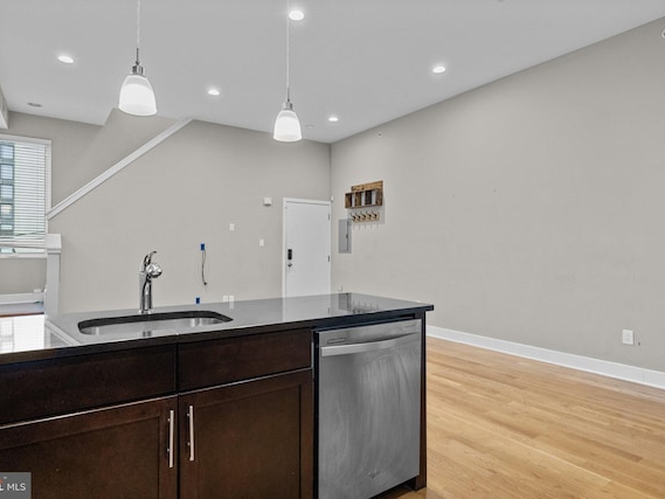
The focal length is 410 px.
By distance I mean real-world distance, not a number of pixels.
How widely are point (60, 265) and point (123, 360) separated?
4810mm

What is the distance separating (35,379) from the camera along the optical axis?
3.61 feet

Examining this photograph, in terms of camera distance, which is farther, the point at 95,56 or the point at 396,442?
the point at 95,56

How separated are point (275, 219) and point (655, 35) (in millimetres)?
5188

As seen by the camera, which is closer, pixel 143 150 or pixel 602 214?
pixel 602 214

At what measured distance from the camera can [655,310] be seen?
3509mm

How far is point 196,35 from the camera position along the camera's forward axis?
370 cm

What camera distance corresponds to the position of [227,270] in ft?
21.2

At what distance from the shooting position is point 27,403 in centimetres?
109

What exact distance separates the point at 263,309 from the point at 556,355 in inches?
139

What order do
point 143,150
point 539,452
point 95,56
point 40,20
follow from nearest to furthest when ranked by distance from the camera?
point 539,452 < point 40,20 < point 95,56 < point 143,150

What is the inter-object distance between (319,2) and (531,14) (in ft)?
5.80

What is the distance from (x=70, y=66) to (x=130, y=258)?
8.24 feet

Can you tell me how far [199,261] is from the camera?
6217mm

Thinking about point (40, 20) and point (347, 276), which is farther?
point (347, 276)

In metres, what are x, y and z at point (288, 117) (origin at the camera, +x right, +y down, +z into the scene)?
(-0.29, -0.84, 2.59)

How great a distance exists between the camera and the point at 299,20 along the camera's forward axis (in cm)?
348

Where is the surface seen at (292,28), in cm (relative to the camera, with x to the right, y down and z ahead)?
(-36, -196, 361)

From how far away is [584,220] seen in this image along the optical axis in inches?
156

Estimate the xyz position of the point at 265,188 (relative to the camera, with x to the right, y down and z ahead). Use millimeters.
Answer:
(-1122, -1019, 6805)

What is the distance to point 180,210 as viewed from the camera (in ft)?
20.0

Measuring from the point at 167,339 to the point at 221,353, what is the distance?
0.64 ft

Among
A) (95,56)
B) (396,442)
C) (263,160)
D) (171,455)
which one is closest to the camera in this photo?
(171,455)
